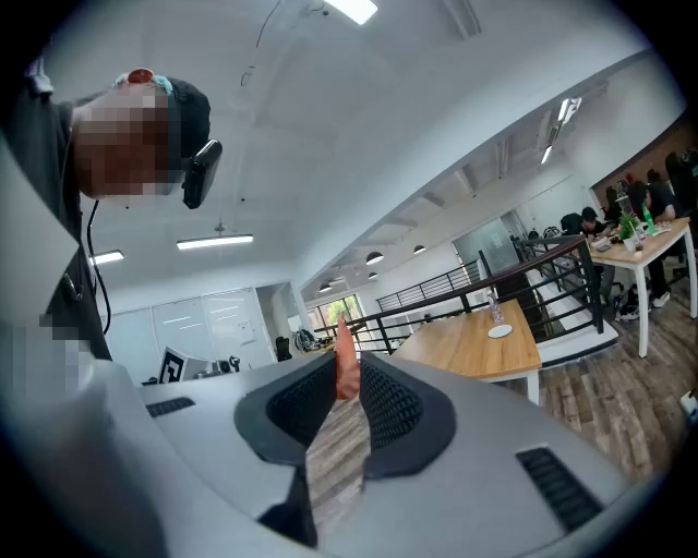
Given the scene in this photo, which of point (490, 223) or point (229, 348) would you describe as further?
point (490, 223)

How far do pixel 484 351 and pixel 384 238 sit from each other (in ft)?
19.922

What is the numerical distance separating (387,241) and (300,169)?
16.732 feet

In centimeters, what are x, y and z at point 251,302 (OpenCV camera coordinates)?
(-197.1, 57.7, 299.0)

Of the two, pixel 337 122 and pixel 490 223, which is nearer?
pixel 337 122

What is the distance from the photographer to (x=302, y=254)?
355.4 centimetres

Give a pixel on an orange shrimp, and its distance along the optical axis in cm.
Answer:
(345, 368), 10.2 cm

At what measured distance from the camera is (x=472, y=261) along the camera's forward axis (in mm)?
5884

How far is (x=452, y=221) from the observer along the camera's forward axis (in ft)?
19.214

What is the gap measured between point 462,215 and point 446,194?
1315 millimetres

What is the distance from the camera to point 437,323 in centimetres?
146.2

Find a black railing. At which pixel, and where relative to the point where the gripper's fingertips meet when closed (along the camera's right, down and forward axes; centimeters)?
(464, 291), offset (109.6, 11.8, 128.1)

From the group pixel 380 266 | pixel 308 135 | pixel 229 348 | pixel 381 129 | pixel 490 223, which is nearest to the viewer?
pixel 381 129

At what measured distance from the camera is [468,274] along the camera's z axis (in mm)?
5877

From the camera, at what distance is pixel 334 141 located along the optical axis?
6.863ft

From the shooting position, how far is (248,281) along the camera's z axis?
10.167 feet

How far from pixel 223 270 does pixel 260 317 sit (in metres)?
1.238

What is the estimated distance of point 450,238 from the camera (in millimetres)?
6056

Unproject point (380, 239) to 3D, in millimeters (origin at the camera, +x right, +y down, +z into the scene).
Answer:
(1194, -1368, 6389)
